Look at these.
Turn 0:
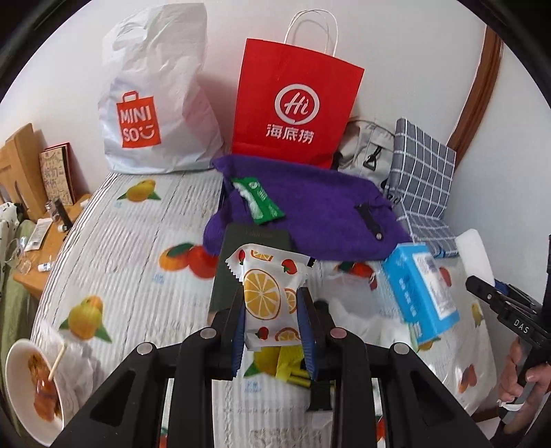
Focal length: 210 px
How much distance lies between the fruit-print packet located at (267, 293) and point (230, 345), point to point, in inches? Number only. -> 2.0
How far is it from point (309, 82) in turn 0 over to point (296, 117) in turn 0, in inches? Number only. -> 3.0
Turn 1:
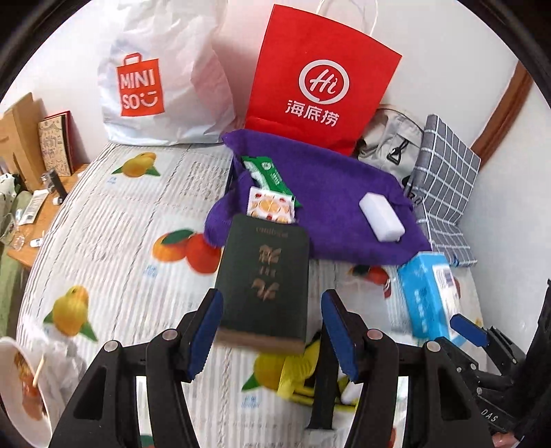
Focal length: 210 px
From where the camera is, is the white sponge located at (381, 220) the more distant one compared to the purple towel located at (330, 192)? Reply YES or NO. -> NO
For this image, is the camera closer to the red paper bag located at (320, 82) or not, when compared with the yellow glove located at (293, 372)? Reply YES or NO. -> NO
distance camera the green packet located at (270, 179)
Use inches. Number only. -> 12.3
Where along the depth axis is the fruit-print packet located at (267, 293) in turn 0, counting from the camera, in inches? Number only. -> 4.7
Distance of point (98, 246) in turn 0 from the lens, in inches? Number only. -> 9.4
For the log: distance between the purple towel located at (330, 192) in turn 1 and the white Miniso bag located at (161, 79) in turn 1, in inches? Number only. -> 12.5
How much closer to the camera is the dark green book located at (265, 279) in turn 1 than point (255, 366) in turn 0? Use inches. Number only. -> 1.2
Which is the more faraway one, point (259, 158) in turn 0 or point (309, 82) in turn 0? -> point (259, 158) in turn 0
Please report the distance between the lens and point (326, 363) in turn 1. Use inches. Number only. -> 6.7
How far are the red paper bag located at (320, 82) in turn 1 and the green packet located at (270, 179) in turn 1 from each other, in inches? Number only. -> 7.5
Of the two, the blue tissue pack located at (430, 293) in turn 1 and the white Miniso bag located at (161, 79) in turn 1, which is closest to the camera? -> white Miniso bag
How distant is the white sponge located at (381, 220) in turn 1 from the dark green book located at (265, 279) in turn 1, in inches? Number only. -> 8.9
